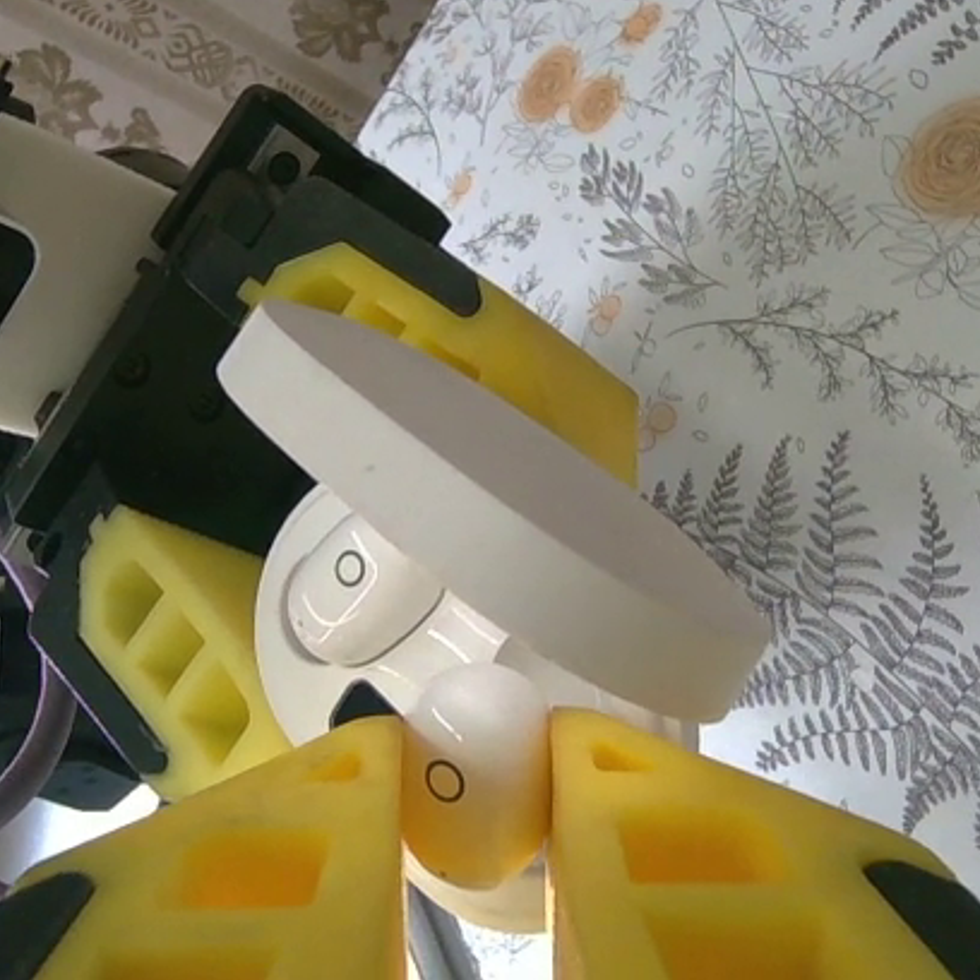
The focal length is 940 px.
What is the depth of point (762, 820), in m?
0.069
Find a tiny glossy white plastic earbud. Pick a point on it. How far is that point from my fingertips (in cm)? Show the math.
Where the fingertips would meet: at (475, 762), depth ≈ 9.3 cm
Tiny glossy white plastic earbud: at (474, 731), depth ≈ 8.5 cm
Ahead = object depth - fingertip depth = 8.5 - 9.3 = -0.8 cm
Right of the fingertips ≈ 0.0 cm
Down from the fingertips ≈ -0.6 cm
Straight-line distance = sqrt(ahead^2 + right^2 + down^2) = sqrt((-0.8)^2 + 0.0^2 + (-0.6)^2) = 1.0 cm
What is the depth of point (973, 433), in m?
0.264
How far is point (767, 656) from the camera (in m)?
0.291
